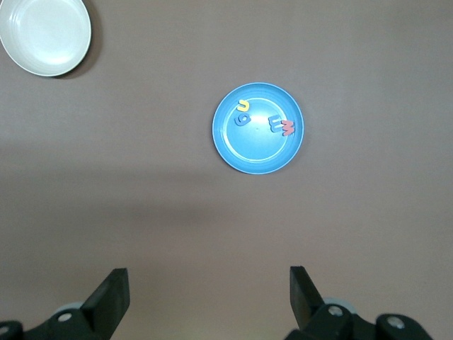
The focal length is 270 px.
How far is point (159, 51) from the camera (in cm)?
60.2
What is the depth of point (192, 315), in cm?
67.5
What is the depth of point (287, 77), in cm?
60.2
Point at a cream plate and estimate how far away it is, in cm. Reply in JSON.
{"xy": [47, 35], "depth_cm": 59.5}
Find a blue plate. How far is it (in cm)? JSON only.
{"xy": [258, 152], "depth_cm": 61.9}
